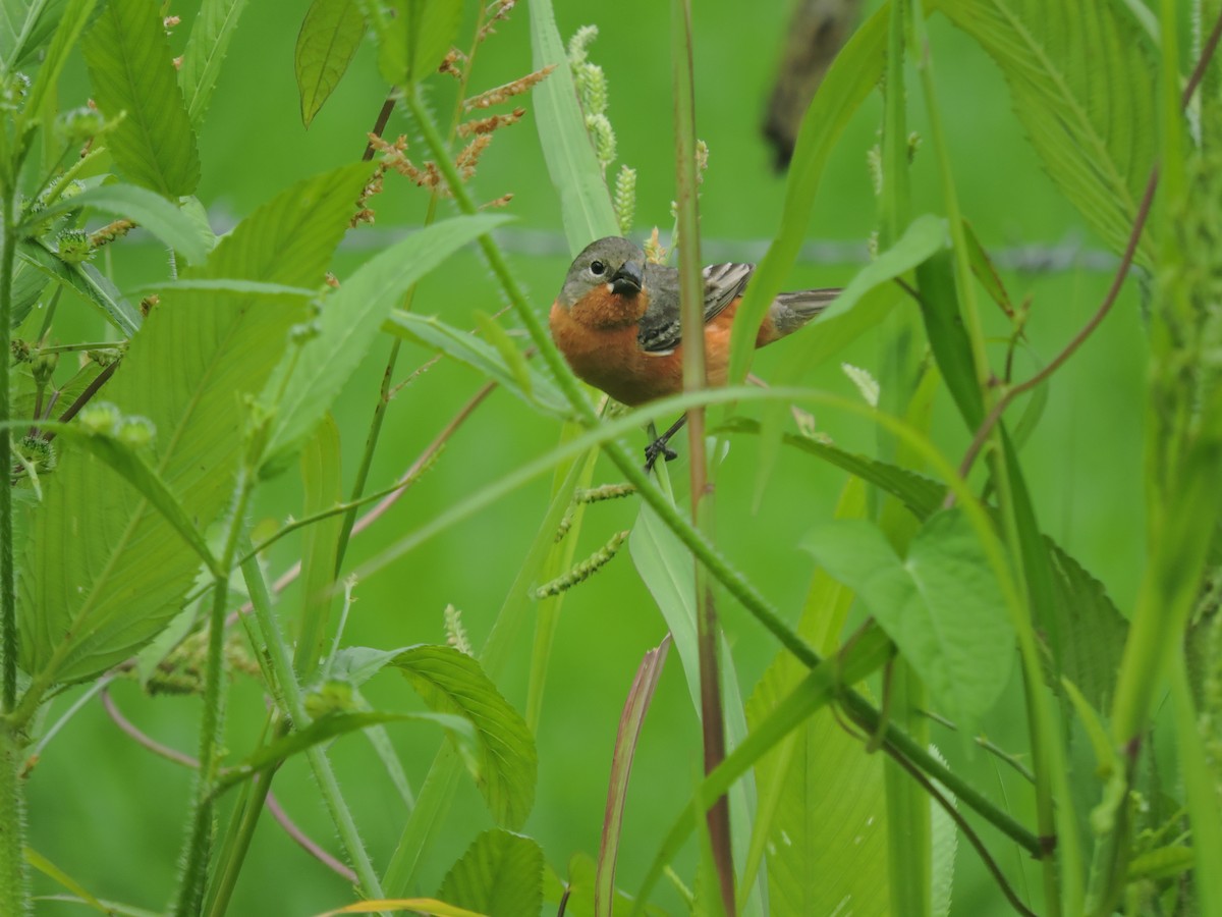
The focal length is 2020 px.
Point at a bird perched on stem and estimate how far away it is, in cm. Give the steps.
Position in the image: (646, 324)
Opposite edges: (552, 326), (838, 292)
Span in the image = √((838 - 552)² + (326 - 292)²) = 288 px
Real span ≈ 8.6 cm
Depth = focal length · real span / span in the image = 2020 · 8.6 / 288 = 60.3 cm
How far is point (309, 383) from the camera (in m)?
0.29
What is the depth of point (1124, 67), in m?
0.32
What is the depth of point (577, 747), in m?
0.59
